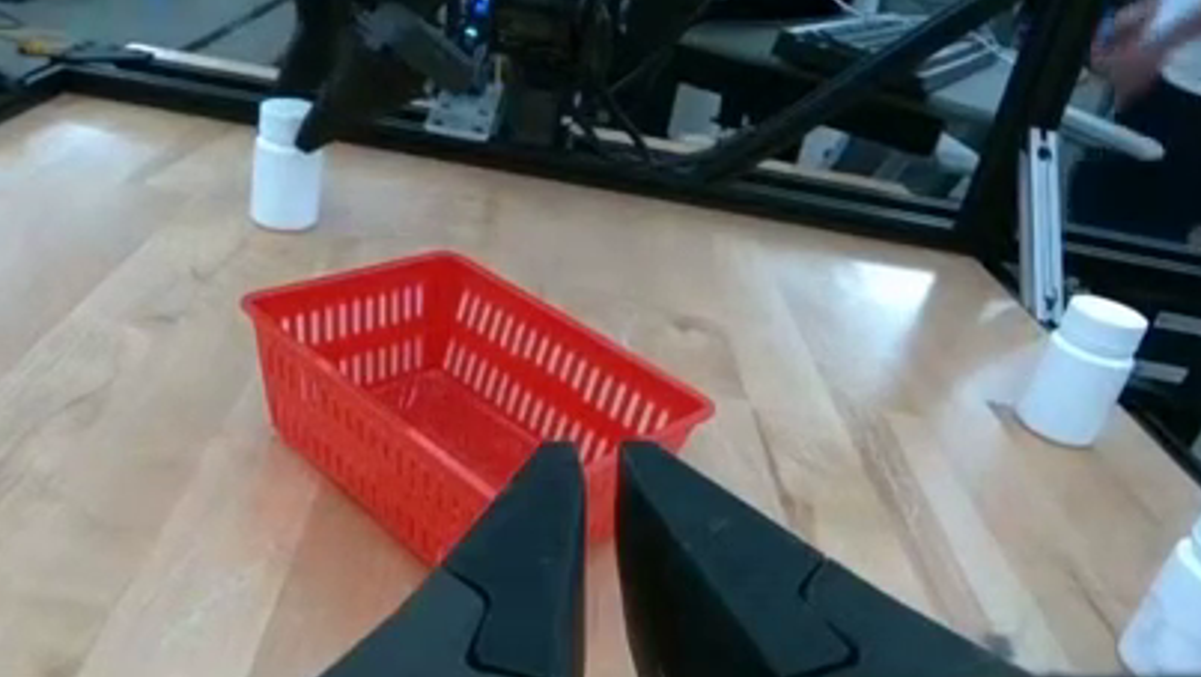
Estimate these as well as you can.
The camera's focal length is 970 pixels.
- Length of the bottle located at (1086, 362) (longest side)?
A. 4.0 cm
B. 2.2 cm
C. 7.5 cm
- C. 7.5 cm
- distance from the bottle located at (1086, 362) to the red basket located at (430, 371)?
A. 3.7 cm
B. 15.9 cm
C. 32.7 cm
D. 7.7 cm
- C. 32.7 cm
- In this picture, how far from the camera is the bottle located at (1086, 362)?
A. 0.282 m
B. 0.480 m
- B. 0.480 m
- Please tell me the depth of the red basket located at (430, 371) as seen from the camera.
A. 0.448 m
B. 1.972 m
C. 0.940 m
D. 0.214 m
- A. 0.448 m
